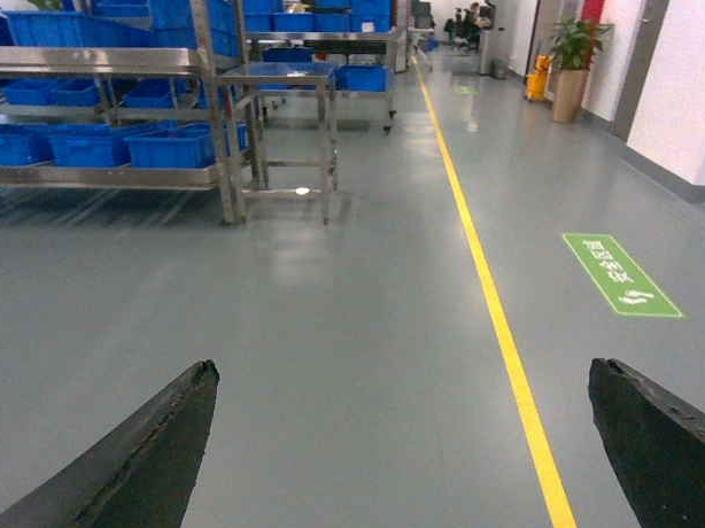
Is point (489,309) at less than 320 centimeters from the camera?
yes
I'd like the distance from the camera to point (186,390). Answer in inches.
3.3 inches or so.
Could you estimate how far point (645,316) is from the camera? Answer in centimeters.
Its depth is about 184.0 centimeters.
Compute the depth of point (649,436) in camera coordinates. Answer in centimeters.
Estimated at 8.0 centimeters.
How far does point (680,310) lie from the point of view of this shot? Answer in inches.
Roughly 73.7 inches.
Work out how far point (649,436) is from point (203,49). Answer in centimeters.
roughly 242.4 centimeters
